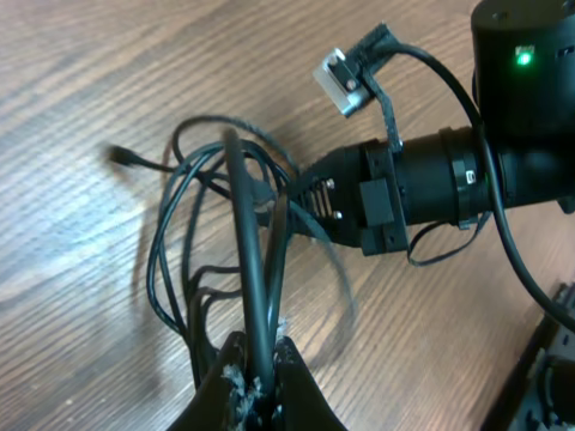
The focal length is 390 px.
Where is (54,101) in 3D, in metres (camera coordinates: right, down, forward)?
(-0.163, -0.080, 0.262)

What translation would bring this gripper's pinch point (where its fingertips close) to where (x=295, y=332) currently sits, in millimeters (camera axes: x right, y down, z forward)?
(12, 62, 224)

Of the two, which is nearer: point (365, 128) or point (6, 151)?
point (6, 151)

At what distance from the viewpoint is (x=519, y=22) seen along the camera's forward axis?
0.182 m

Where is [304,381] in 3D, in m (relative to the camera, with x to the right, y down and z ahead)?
(0.003, 0.029, 0.069)

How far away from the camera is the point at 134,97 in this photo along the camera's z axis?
292mm

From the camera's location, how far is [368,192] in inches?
9.08

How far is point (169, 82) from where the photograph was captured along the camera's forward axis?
0.309 meters

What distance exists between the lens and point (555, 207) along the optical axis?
56.1 centimetres

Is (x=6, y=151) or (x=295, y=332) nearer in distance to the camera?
(x=6, y=151)

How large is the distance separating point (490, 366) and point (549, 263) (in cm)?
18.9

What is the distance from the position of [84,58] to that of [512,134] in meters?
0.288

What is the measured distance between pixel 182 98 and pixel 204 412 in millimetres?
292

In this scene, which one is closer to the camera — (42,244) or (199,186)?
(42,244)

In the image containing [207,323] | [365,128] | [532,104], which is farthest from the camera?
[365,128]

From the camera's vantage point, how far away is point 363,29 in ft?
1.442

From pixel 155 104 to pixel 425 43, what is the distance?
359 millimetres

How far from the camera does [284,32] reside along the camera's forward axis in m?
0.380

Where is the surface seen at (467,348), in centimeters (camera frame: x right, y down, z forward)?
(18.8, 14.0, 41.5)

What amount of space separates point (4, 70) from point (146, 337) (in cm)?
20.5

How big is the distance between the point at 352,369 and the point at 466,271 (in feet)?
0.616

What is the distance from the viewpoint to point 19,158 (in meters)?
0.244

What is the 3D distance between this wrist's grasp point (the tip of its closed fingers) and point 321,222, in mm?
181

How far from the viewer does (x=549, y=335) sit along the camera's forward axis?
459mm

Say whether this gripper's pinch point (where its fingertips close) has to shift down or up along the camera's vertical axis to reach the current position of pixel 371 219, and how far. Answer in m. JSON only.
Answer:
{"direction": "up", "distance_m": 0.031}

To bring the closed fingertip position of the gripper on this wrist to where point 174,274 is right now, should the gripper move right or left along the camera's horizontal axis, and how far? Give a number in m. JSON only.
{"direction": "left", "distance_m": 0.077}

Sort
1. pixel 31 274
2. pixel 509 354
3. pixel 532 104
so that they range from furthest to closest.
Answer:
pixel 509 354
pixel 31 274
pixel 532 104
